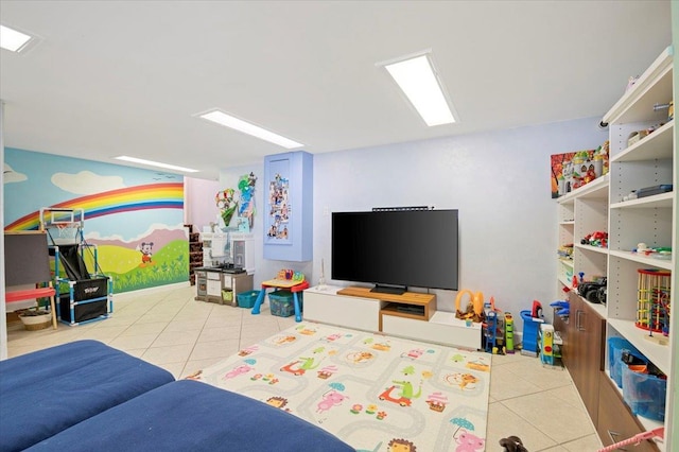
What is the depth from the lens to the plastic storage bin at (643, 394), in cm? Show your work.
Opposite edges: (622, 367), (662, 422)
True size parallel to the image plane ≈ 31.4 cm
Apparent size = √((662 − 622)² + (422 − 367)²) = 68 px
Focal length ≈ 300 px
Depth = focal length × true size ÷ apparent size = 300 × 31.4 ÷ 68 = 138.5 cm
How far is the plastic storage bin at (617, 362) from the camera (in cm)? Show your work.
Opposite edges: (613, 336), (641, 363)
True size parallel to the image plane ≈ 21.8 cm
Apparent size = √((641 − 613)² + (363 − 336)²) = 39 px
Depth = focal length × true size ÷ apparent size = 300 × 21.8 ÷ 39 = 167.7 cm
